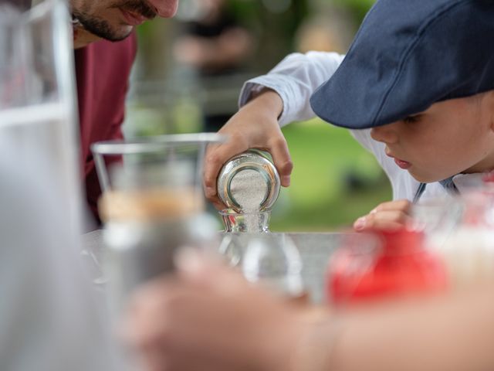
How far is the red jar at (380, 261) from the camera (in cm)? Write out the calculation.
Edges: (327, 285), (443, 266)
Physical size: about 9.7 cm
Apparent size = sqrt((443 - 327)^2 + (285 - 266)^2) = 118 px
Focal length: about 1620 px
Depth = focal length * physical size / apparent size = 1620 * 9.7 / 118 = 133.2 cm
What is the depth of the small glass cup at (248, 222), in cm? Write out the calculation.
Edges: (220, 214), (270, 216)
Physical size: about 5.7 cm
Apparent size = sqrt((270 - 220)^2 + (216 - 214)^2) = 50 px
Depth = focal length * physical size / apparent size = 1620 * 5.7 / 50 = 184.7 cm
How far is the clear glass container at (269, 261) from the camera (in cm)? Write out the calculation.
Edges: (282, 233), (282, 293)
Physical size: about 5.3 cm
Apparent size = 293 - 233 = 60 px
Depth = focal length * physical size / apparent size = 1620 * 5.3 / 60 = 143.1 cm
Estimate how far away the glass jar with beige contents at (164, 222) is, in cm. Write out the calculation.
Edges: (120, 141), (120, 310)
Physical size: about 14.0 cm
Apparent size = 310 - 141 = 169 px
Depth = focal length * physical size / apparent size = 1620 * 14.0 / 169 = 134.2 cm
